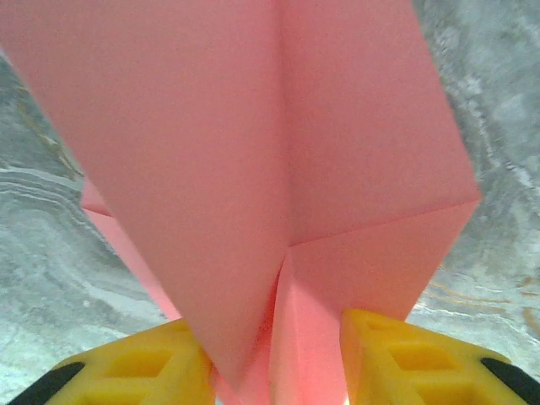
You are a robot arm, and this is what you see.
Along the camera's viewing axis, point (515,171) is ten centimetres out.
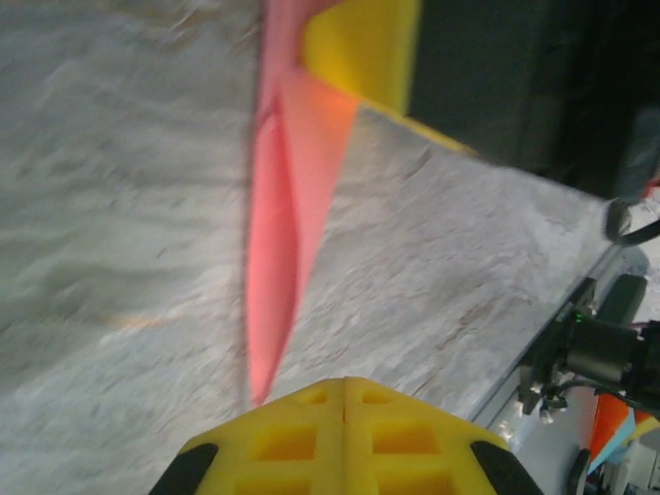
Along the camera's viewing axis, point (136,384) is eleven centimetres out.
